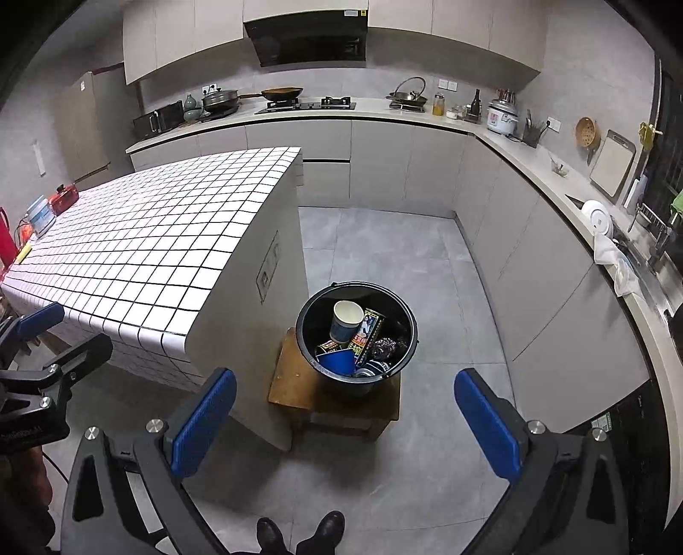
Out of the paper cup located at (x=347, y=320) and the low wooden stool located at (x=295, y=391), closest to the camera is the paper cup.
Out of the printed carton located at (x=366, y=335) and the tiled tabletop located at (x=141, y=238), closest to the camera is the tiled tabletop.
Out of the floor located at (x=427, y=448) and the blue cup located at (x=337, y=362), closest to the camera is the blue cup.
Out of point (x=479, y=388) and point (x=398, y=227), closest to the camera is point (x=479, y=388).
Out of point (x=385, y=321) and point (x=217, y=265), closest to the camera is point (x=217, y=265).
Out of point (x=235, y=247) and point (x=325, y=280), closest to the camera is point (x=235, y=247).
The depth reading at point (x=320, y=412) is 64cm.
